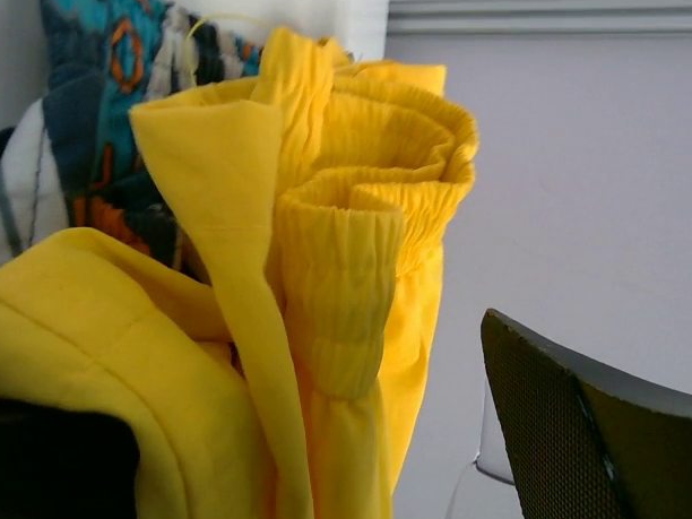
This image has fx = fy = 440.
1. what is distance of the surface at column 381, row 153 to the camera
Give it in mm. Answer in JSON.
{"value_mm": 216}
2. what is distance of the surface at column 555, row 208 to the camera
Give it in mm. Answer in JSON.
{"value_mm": 512}
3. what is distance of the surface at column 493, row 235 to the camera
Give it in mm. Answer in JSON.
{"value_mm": 531}
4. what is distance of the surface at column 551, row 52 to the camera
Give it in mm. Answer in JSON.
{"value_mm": 502}
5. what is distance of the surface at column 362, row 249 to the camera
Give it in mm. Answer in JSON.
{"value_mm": 104}
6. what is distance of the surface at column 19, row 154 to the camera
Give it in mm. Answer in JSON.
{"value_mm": 88}
